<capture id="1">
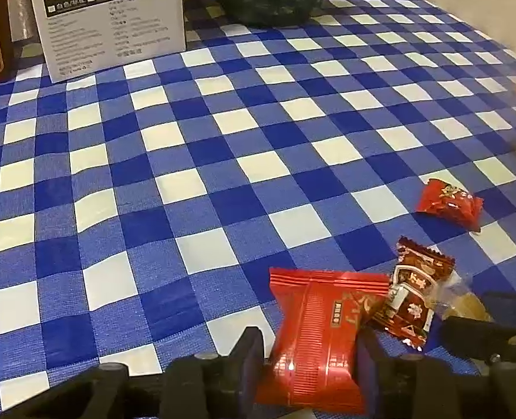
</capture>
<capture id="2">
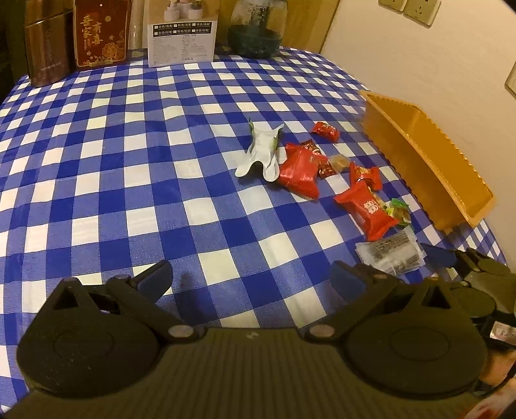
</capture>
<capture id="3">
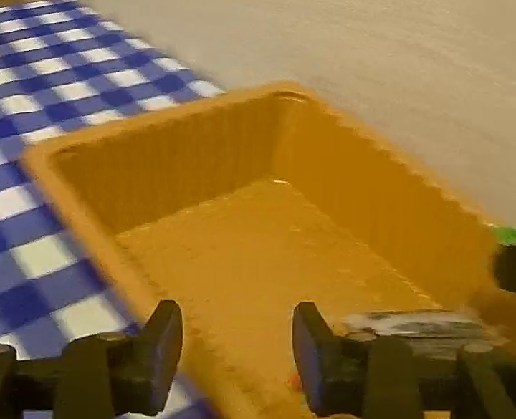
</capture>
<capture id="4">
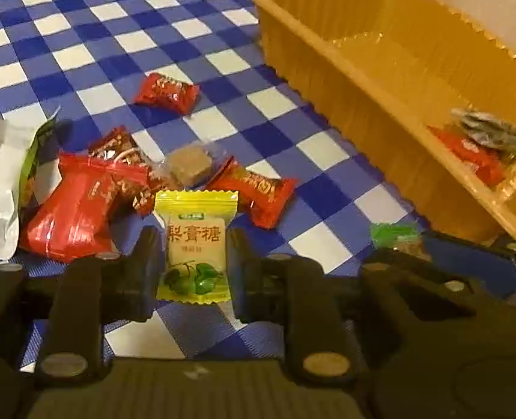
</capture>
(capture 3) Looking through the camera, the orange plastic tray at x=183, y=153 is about 33.2 centimeters away.
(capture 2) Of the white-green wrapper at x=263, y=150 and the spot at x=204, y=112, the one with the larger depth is the spot at x=204, y=112.
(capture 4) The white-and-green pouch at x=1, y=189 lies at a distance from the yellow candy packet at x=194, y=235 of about 11.4 centimeters.
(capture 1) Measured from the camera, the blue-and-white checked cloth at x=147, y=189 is 26.4 centimeters away.
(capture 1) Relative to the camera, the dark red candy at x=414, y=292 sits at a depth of 20.0 centimeters.
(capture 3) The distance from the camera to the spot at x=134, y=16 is 54.7 centimeters.
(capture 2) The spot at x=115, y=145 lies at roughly 24.2 centimeters from the camera.
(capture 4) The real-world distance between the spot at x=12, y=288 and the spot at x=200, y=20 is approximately 34.5 centimeters.
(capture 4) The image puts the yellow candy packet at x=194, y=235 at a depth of 15.2 centimeters.
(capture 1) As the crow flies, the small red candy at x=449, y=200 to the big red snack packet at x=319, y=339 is 14.7 centimeters.
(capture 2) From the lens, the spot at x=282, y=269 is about 19.5 centimeters away.
